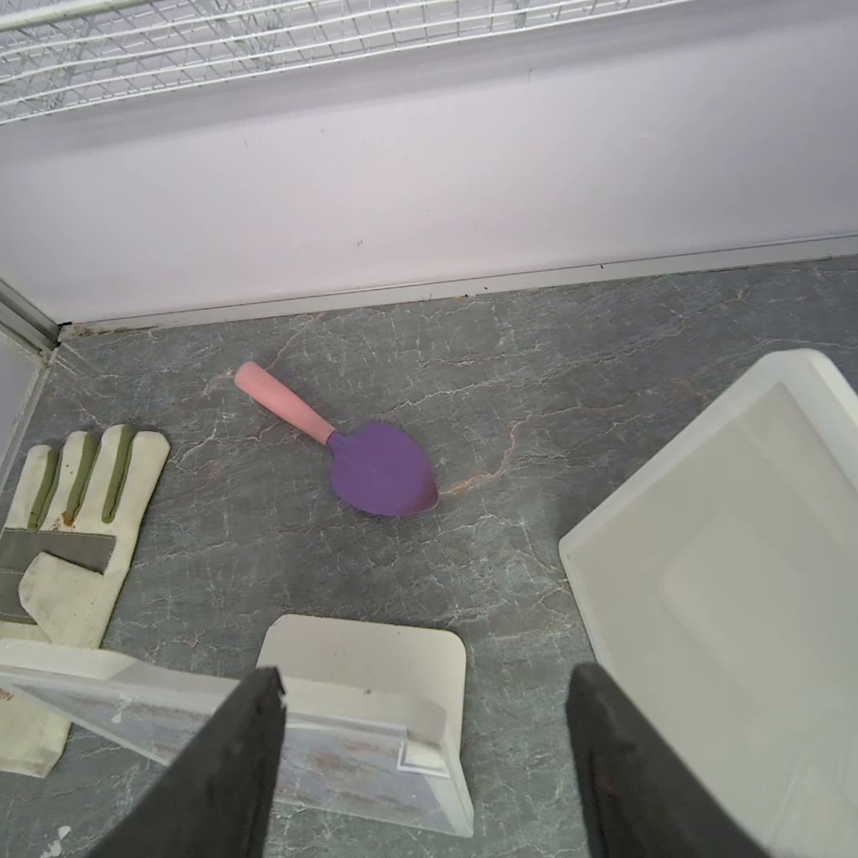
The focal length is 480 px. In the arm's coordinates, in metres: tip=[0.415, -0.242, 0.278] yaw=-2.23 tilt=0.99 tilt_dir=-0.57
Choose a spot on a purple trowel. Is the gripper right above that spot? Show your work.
Purple trowel: at (379, 467)
Spot straight below the gripper: (466, 708)
Gap right in the picture: about -0.063 m
Gap up in the picture: about 0.164 m
Picture right, in the arm's axes = (cos(yaw), sin(yaw)) = (cos(-2.23), sin(-2.23)) = (-0.612, -0.790)
Picture up, in the arm's axes = (-sin(yaw), cos(yaw)) = (0.790, -0.612)
Move = gap right * picture right + gap up * picture up = -0.063 * (-0.612, -0.790) + 0.164 * (0.790, -0.612) = (0.168, -0.051) m
New position = tip + move = (0.415, -0.242) + (0.168, -0.051) = (0.583, -0.293) m
Distance to move = sqrt(0.168^2 + (-0.051)^2) = 0.176 m
Lined up (within 0.02 m)? 0.176 >= 0.02, so no
